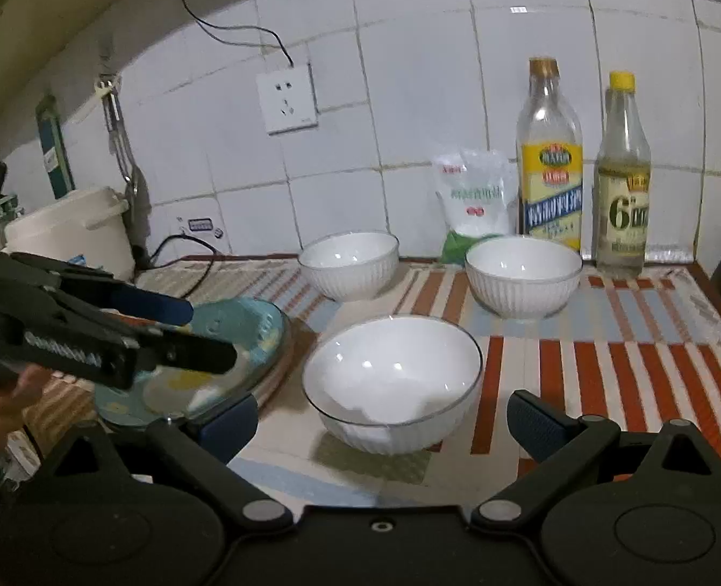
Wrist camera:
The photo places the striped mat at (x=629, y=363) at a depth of twenty-eight centimetres.
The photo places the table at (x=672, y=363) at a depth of twenty-seven centimetres.
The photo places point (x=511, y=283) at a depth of thirty-three centimetres.
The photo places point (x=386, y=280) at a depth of forty-five centimetres.
